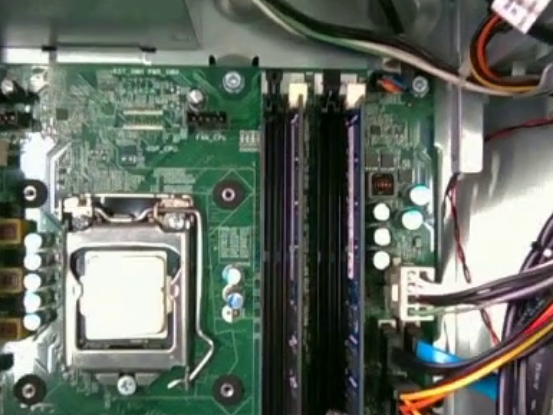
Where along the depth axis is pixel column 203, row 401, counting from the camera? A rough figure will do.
~9 inches.

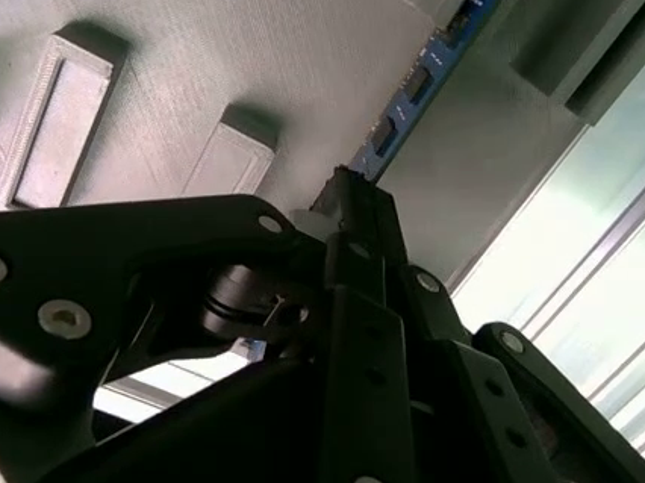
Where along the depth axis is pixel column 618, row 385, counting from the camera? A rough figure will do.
~9 inches.

